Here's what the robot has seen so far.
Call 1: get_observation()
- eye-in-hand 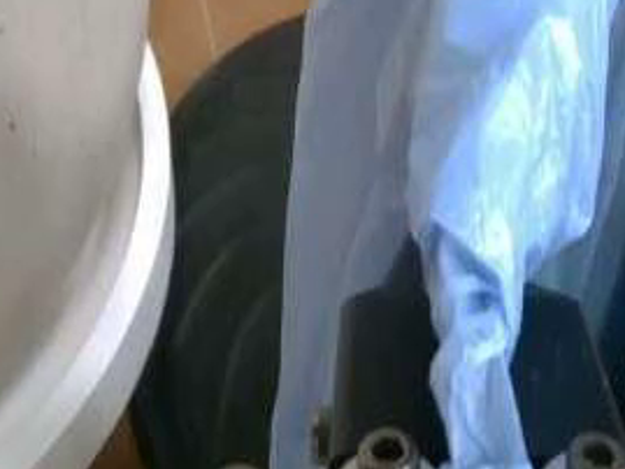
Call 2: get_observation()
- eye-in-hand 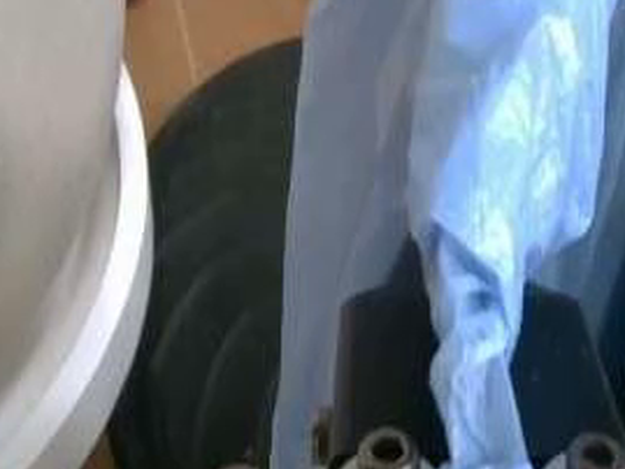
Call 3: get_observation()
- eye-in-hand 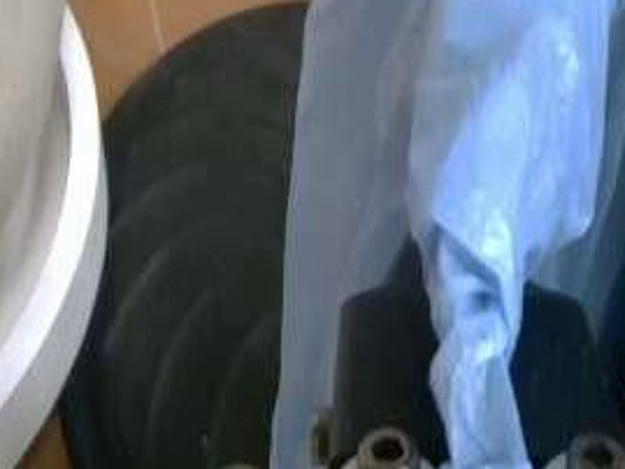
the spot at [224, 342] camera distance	440 millimetres.
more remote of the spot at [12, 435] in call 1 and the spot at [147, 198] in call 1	The spot at [147, 198] in call 1.
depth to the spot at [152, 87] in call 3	535 millimetres.
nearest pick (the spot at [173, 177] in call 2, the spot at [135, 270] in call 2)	The spot at [135, 270] in call 2.
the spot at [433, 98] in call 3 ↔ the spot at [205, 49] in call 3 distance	461 millimetres.
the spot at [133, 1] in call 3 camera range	615 millimetres.
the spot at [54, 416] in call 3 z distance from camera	450 millimetres.
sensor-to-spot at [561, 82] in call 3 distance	116 millimetres.
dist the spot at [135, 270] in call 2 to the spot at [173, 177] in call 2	122 millimetres.
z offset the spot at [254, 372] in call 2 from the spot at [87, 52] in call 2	159 millimetres.
